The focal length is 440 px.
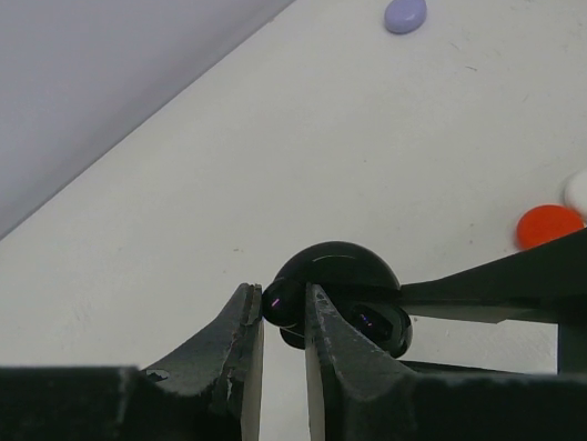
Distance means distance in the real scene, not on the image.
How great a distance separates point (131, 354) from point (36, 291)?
0.683 feet

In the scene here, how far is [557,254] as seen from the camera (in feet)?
0.397

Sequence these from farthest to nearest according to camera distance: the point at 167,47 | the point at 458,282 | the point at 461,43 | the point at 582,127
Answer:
1. the point at 167,47
2. the point at 461,43
3. the point at 582,127
4. the point at 458,282

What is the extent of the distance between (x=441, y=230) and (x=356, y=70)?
0.235 metres

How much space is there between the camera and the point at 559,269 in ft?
0.391

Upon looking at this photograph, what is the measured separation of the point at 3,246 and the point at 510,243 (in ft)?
2.266

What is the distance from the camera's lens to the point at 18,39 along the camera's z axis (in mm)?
516

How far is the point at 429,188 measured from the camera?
1.413 ft

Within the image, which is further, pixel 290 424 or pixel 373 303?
pixel 290 424

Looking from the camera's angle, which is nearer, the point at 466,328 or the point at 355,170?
the point at 466,328

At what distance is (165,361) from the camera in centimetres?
8.0

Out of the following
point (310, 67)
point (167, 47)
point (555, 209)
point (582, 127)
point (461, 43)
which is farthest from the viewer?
point (167, 47)

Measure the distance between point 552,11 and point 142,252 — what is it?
531mm

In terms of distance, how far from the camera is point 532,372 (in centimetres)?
33.1

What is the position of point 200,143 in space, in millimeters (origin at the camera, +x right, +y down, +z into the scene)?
(-124, -101, 580)

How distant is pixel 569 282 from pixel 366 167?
36.0 cm

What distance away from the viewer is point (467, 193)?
0.413 metres

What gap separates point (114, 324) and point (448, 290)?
1.503 ft

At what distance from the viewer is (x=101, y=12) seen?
54.1cm

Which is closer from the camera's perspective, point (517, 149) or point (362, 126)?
point (517, 149)

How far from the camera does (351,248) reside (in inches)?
6.05

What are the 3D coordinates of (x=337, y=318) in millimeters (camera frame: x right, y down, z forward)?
(11, 24, 107)

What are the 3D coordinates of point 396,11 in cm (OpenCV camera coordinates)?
(12.1, -24.5, 52.3)
